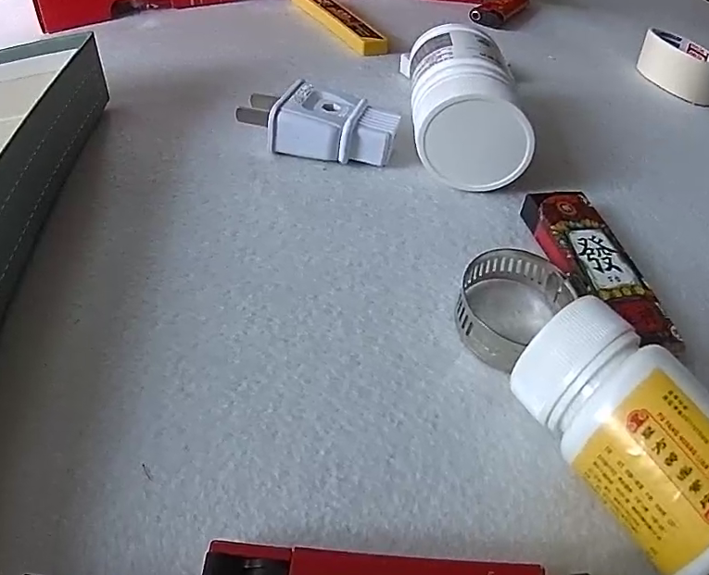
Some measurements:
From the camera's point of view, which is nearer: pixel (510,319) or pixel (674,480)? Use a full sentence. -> Of pixel (510,319) and pixel (674,480), nearest the camera position is pixel (674,480).
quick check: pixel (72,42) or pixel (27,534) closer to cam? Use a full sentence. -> Pixel (72,42) and pixel (27,534) differ in depth, and the closer of them is pixel (27,534).
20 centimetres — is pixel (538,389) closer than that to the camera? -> yes
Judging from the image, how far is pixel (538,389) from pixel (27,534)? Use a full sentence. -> The distance of pixel (538,389) from pixel (27,534) is about 12.0 centimetres.
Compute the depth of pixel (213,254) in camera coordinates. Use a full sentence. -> The camera is separated from pixel (213,254) by 16.5 centimetres.
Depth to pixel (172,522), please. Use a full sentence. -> Looking through the camera, pixel (172,522) is about 11.0 centimetres away.
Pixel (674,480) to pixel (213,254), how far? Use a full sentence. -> Pixel (213,254) lies at a distance from pixel (674,480) of about 13.4 centimetres.
